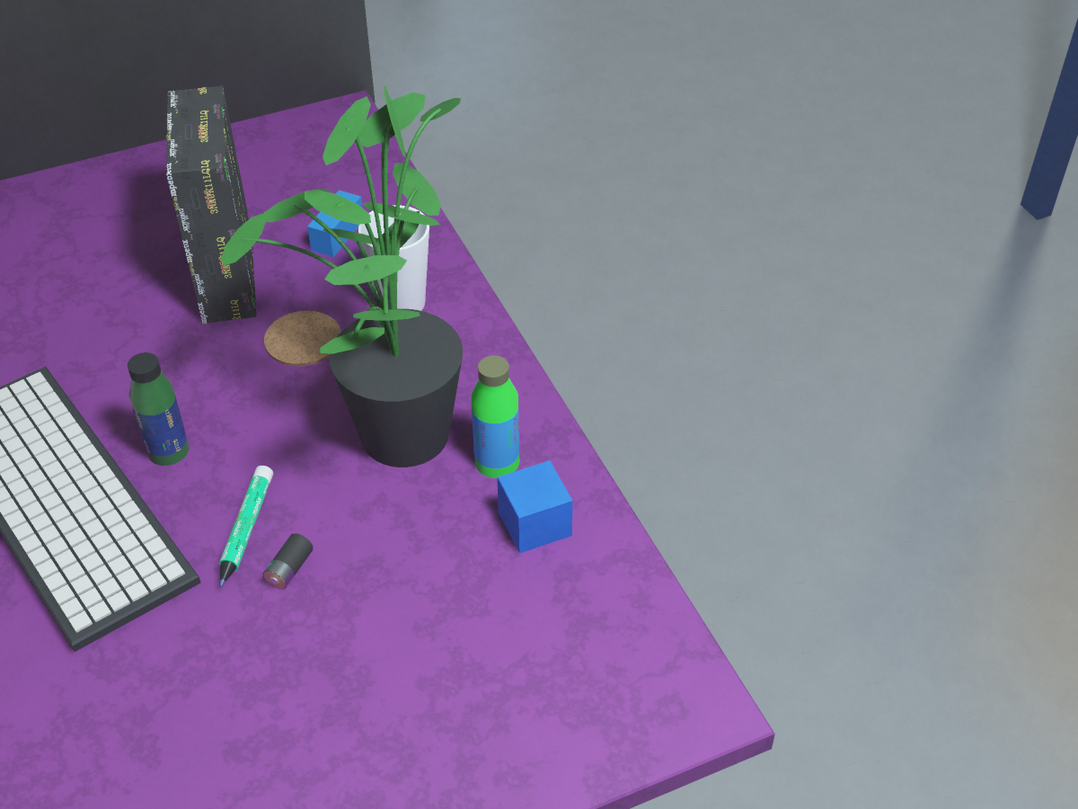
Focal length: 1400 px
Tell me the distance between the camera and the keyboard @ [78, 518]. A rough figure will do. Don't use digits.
One hundred thirty-eight centimetres.
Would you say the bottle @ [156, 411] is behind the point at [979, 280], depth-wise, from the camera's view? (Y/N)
N.
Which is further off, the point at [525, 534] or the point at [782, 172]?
The point at [782, 172].
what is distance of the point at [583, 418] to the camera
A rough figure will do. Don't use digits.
Two hundred thirty-six centimetres.
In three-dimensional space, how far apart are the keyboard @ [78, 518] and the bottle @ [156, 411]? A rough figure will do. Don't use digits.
Thirteen centimetres.
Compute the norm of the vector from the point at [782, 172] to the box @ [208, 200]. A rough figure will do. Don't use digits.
One hundred sixty-one centimetres.
